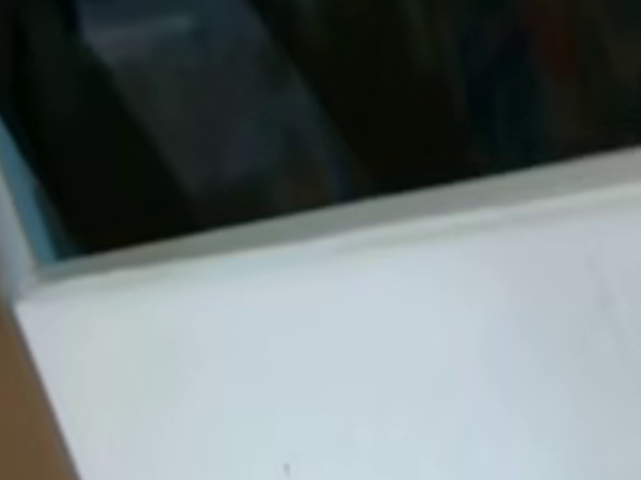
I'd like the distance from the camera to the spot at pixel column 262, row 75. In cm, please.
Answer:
Maybe 101.0 cm.
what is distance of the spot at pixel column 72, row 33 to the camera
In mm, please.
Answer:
1108 mm, roughly.
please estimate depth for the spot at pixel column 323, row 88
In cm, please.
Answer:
I'd say 99.1 cm.
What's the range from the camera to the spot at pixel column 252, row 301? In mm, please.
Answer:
Around 892 mm.
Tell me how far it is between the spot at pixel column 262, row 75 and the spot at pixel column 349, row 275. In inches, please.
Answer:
Estimated: 11.3 in.
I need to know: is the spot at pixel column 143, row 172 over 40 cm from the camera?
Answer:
yes
